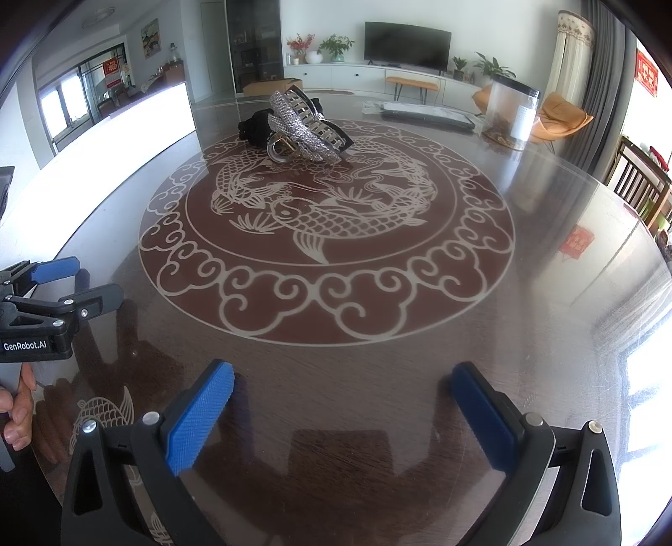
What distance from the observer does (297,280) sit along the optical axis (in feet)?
0.48

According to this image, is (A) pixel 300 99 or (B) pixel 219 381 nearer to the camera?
(B) pixel 219 381

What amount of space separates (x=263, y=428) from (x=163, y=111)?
45.1 cm

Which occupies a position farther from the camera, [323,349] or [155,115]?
[155,115]

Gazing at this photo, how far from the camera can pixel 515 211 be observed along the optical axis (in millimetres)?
195

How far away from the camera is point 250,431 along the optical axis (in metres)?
0.10

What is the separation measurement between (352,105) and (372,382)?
1.481ft

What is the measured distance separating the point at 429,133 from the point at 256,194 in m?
0.26

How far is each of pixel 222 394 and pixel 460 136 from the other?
408 millimetres

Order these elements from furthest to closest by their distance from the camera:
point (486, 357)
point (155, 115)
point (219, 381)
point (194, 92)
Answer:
1. point (194, 92)
2. point (155, 115)
3. point (486, 357)
4. point (219, 381)

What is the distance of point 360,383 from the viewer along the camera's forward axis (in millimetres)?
112

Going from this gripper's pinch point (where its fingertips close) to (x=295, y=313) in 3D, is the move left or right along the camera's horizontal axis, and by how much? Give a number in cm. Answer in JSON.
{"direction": "left", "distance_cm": 2.5}

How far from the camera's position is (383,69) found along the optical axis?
74.05 inches

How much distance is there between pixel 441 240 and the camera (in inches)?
6.55

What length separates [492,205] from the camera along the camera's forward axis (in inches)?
7.74

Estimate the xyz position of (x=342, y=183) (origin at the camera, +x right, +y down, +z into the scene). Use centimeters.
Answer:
(0.1, -8.9, 20.7)

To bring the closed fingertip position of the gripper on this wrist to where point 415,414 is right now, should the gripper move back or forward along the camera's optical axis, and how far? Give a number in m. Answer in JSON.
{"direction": "back", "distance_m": 0.027}

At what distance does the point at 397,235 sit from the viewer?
6.62 inches

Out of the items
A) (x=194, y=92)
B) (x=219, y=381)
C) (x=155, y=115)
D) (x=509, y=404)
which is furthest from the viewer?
(x=194, y=92)

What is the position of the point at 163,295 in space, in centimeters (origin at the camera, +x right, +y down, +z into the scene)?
(-11.5, 0.5, 14.0)

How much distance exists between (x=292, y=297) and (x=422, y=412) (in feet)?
0.29

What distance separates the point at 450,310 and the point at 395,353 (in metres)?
0.04

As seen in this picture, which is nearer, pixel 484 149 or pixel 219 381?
pixel 219 381

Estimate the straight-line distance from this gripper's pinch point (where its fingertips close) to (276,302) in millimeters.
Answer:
47

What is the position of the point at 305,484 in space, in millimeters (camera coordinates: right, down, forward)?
(-15, 82, 84)

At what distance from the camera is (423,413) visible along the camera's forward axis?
102 mm

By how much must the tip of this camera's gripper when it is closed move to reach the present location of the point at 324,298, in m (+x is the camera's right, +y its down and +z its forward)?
(-0.010, -0.031, 0.010)
